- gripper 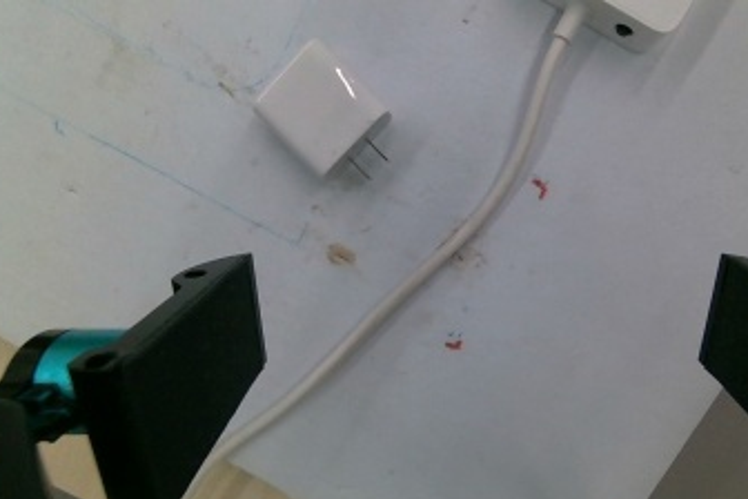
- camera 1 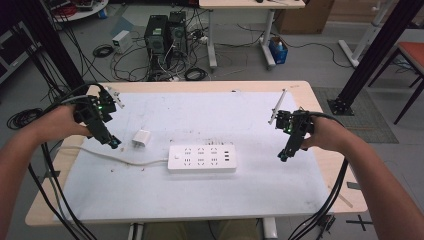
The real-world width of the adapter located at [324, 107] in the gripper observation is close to 5 cm.
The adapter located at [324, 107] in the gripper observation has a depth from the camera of 23 cm.
